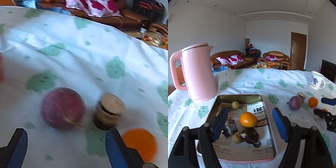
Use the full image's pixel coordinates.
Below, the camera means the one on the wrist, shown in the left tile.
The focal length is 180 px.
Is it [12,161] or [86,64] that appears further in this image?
[86,64]

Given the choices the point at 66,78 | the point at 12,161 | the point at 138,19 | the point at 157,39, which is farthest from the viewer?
the point at 138,19

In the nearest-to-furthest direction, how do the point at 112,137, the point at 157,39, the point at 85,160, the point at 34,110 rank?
the point at 112,137 < the point at 85,160 < the point at 34,110 < the point at 157,39

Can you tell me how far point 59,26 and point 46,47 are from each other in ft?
0.226

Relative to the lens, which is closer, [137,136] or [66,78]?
[137,136]

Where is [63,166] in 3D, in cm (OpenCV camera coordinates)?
(-2.0, 8.6, 16.9)

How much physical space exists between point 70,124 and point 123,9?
365.6 centimetres

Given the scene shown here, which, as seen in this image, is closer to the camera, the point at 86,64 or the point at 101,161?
the point at 101,161

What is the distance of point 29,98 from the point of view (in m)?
0.242

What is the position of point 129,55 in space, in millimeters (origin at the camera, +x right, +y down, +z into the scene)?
(103, -63, 382)

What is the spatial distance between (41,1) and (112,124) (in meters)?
2.505

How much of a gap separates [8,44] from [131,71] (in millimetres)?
281

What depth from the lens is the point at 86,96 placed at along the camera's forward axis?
0.274 m

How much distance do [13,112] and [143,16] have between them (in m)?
3.663

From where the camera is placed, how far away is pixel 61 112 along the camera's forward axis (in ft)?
0.607

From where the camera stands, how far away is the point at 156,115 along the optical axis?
27.2cm

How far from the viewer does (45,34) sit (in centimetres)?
40.4

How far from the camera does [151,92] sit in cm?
33.1

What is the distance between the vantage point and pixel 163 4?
3.670 metres

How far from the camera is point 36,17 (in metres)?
0.422

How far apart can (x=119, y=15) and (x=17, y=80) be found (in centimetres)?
304.8

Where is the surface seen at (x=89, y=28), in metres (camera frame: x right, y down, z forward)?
(0.016, -0.130, 0.406)

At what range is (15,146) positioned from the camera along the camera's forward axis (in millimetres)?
88
